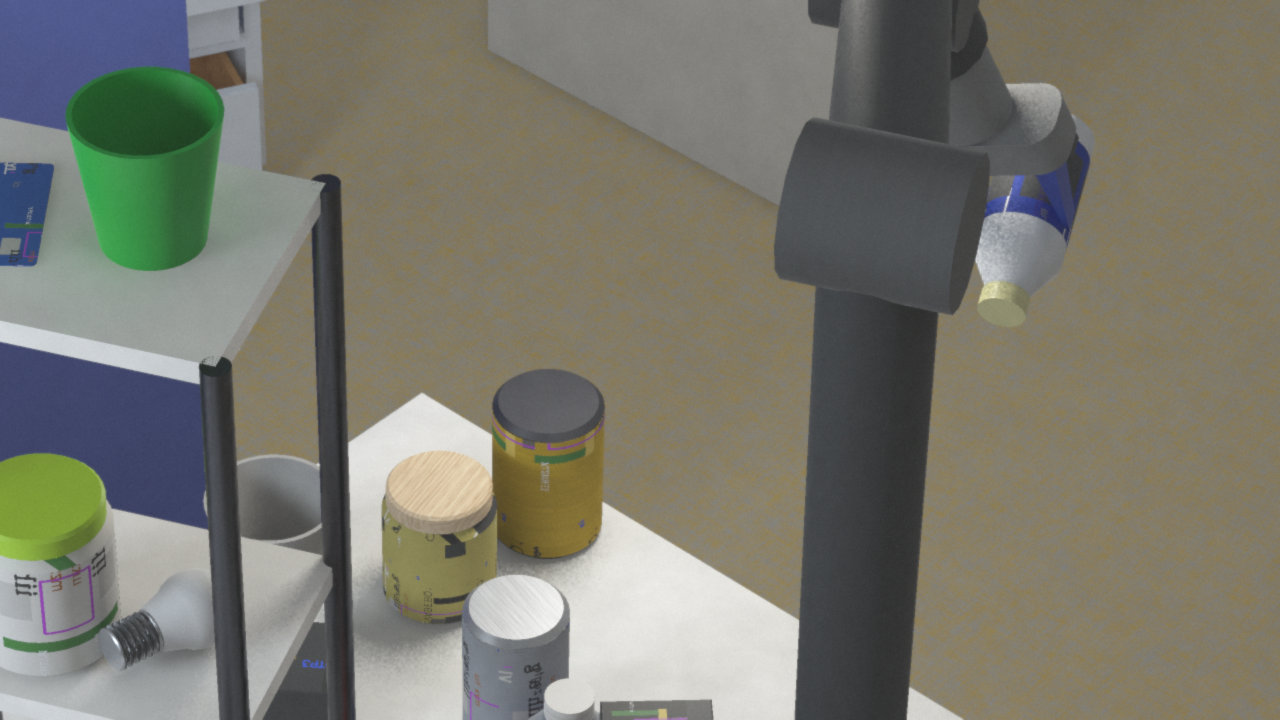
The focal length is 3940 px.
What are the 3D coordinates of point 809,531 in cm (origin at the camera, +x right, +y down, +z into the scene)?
(8.8, 8.9, 205.2)

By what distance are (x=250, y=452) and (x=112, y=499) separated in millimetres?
869

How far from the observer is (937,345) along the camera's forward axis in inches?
155.88

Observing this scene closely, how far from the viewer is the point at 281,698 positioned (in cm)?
245.5

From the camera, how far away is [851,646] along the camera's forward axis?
2.082 metres

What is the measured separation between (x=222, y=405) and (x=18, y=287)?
127 mm

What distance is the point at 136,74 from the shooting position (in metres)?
1.985

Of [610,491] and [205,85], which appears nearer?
[205,85]

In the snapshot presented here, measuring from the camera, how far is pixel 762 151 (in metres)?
4.102

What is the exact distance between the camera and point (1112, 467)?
3.821m

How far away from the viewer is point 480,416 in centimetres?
385.6

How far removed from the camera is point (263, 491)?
2.597 metres

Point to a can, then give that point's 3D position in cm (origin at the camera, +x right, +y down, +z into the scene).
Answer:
(548, 462), at (-6.0, 6.7, 256.8)

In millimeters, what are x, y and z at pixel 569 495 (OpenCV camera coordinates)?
(-46, 89, 2591)

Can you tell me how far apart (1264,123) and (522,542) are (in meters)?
1.854

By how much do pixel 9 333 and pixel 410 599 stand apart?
64.9cm

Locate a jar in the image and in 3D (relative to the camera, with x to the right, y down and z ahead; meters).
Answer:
(437, 534), at (-0.130, 0.112, 2.525)

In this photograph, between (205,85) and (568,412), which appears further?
(568,412)

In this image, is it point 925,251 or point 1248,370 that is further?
point 1248,370
